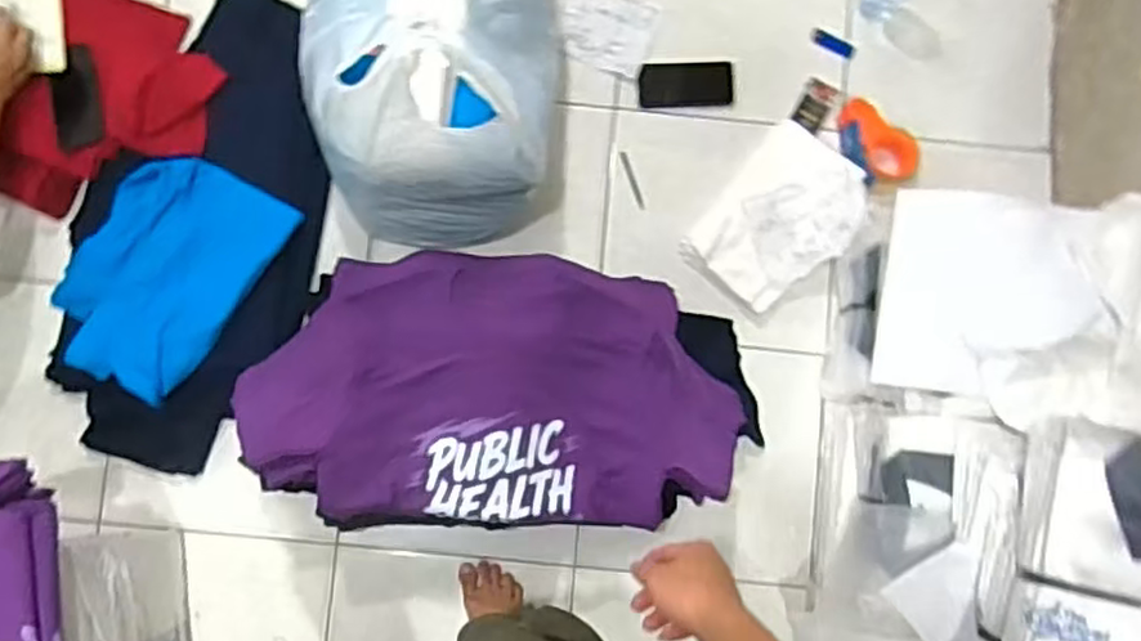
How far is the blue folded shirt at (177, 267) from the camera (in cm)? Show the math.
Opposite edges: (231, 173), (92, 380)
Actual size across the line of sight ≈ 40.1 cm
Size in pixels = √((231 − 92)² + (380 − 173)²) = 249 px
Focal length ≈ 850 px
Distance from the camera = focal length × actual size ÷ size in pixels = 850 × 40.1 ÷ 249 = 136.9 cm
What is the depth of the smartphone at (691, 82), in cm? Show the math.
Opposite edges: (636, 87), (734, 85)
Actual size across the line of sight ≈ 17.1 cm
Size in pixels = √((734 − 636)² + (87 − 85)²) = 98 px
Distance from the camera = focal length × actual size ÷ size in pixels = 850 × 17.1 ÷ 98 = 148.3 cm
